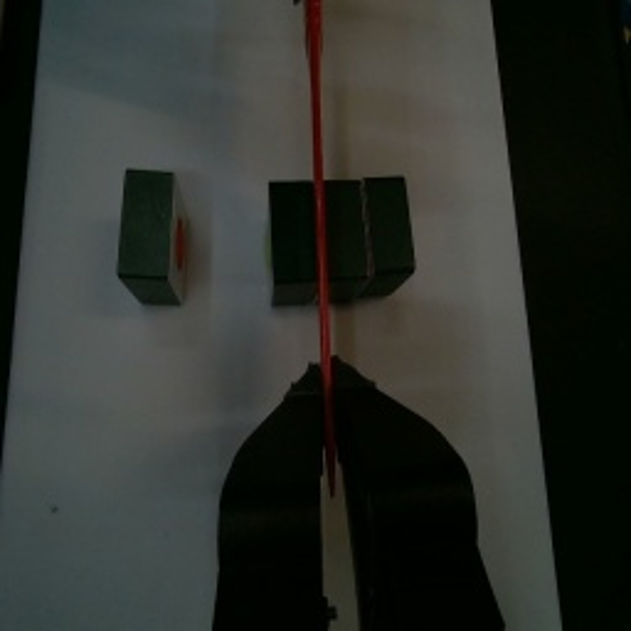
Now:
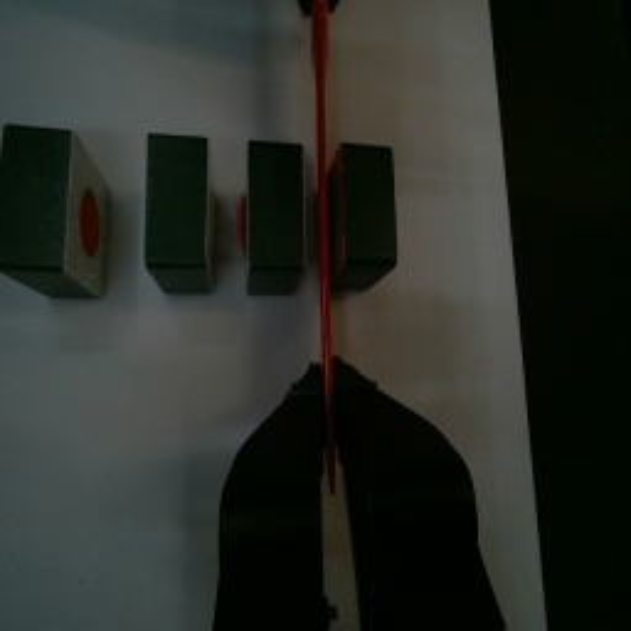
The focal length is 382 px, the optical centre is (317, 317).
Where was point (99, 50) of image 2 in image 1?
[177, 110]
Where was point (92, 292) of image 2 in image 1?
[178, 299]
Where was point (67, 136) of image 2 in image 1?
[170, 177]
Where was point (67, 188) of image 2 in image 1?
[171, 217]
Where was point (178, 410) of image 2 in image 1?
[243, 395]
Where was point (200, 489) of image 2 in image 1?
hidden
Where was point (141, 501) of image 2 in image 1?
[215, 468]
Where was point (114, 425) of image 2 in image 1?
[192, 406]
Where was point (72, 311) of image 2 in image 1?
[158, 316]
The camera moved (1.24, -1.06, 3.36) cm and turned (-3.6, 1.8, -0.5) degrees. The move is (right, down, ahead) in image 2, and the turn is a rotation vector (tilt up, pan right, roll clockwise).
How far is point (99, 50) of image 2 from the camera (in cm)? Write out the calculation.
In image 1: (177, 110)
Lens distortion: small, but non-square pixels can throw off triangulation
Depth by eye ~ 16.0 cm
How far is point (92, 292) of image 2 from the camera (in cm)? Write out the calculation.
In image 1: (178, 299)
Lens distortion: small
With the camera's turn undone = (178, 299) rotated by (3.6, -1.8, 0.5) degrees = (164, 273)
Shift in x = 164 - 92 = 72 px
Pixels from centre = 164 - 317 = -153 px
Depth = (focal length * move right - pixels from centre * move ahead) / shift = (382 * 1.24 - (-153) * 3.36) / 72 = (473.68 - (-514.08)) / 72 = 987.76 / 72 = 13.7 cm
